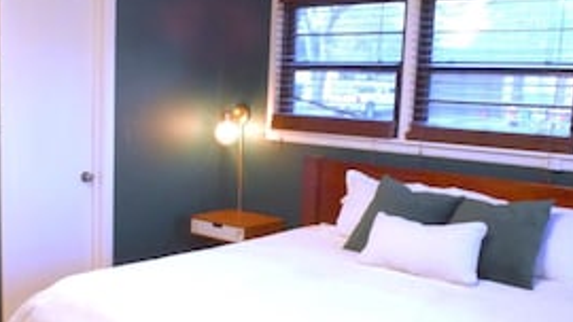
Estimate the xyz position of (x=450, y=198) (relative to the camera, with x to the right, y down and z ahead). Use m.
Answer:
(0.77, 0.18, 3.44)

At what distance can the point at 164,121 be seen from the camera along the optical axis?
4486 millimetres

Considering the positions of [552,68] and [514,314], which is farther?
[552,68]

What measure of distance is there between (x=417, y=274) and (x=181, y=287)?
105cm

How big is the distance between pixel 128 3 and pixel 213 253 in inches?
69.4

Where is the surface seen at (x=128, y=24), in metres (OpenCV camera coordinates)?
(-0.95, -0.81, 4.21)

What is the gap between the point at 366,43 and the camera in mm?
4254

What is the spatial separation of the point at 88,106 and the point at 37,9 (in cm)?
62

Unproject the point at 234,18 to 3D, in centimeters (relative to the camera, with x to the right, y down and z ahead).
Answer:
(-36, -95, 478)

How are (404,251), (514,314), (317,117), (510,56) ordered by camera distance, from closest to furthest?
1. (514,314)
2. (404,251)
3. (510,56)
4. (317,117)

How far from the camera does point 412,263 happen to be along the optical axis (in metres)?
3.10

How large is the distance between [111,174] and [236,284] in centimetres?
174

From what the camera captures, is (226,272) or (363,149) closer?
(226,272)

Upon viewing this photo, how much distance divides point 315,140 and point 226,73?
0.84 meters

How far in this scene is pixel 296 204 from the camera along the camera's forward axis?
4.58 meters

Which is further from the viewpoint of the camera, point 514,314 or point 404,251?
point 404,251

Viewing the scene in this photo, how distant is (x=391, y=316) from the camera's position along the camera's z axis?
8.16 ft

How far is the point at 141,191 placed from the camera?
4412mm

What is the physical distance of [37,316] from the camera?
8.39 ft

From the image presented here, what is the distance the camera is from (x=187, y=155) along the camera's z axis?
467 cm

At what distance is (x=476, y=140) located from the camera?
3.83 metres

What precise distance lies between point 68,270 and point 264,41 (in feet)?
6.27

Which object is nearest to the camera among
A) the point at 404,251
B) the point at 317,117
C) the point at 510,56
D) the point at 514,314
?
the point at 514,314
